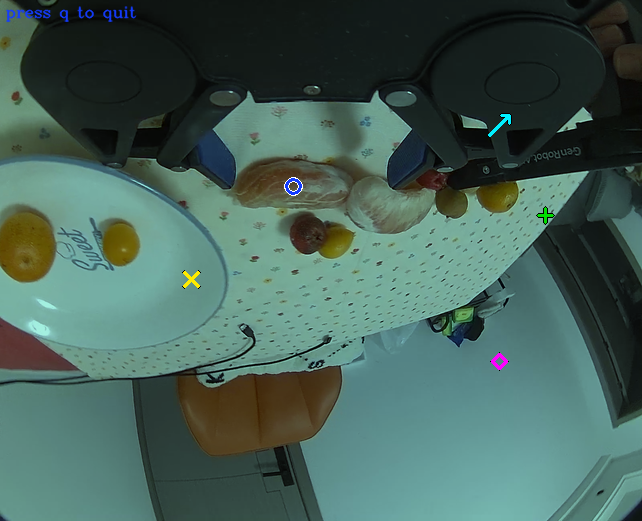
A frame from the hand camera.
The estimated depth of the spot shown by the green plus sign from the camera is 32.9 cm.
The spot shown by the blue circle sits 15.9 cm from the camera.
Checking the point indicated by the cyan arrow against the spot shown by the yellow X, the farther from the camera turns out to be the spot shown by the yellow X.
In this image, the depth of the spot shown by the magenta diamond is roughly 174.9 cm.
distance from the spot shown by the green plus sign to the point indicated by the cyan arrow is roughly 39.8 cm
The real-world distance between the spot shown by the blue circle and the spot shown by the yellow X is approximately 10.1 cm.
